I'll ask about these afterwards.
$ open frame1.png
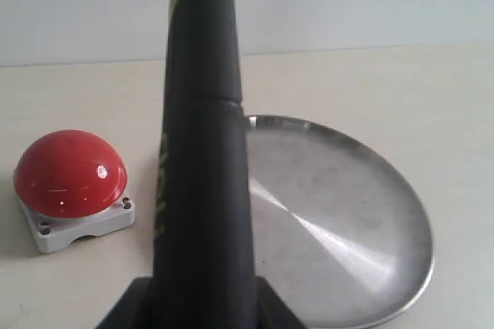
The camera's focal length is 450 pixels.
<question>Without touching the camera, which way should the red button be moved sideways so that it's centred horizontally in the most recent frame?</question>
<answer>right</answer>
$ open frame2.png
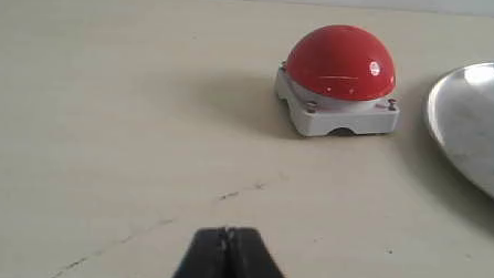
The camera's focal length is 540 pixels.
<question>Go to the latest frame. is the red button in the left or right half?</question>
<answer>right</answer>
